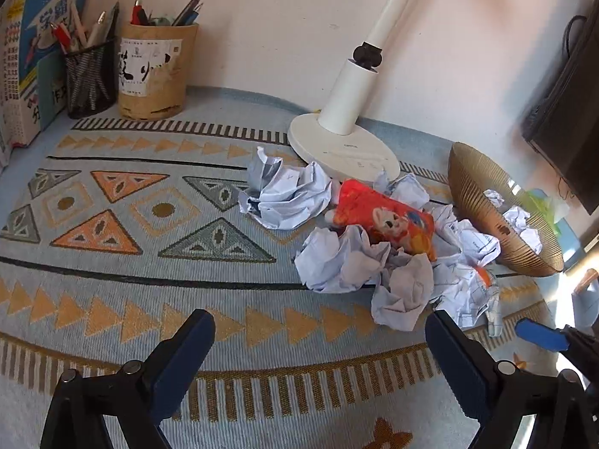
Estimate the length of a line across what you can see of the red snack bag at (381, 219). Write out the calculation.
Physical span ≈ 7.8 cm
Edge pixels: (339, 200), (431, 242)
Span in the image = √((431 − 339)² + (242 − 200)²) = 101 px
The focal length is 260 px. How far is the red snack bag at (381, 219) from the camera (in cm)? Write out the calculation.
Distance from the camera = focal length × physical span / span in the image = 260 × 7.8 / 101 = 20.1 cm
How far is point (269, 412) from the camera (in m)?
0.124
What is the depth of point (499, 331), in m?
0.216
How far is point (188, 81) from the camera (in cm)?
30.1
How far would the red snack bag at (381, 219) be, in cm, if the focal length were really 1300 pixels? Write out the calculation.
Distance from the camera = focal length × physical span / span in the image = 1300 × 7.8 / 101 = 100.4 cm
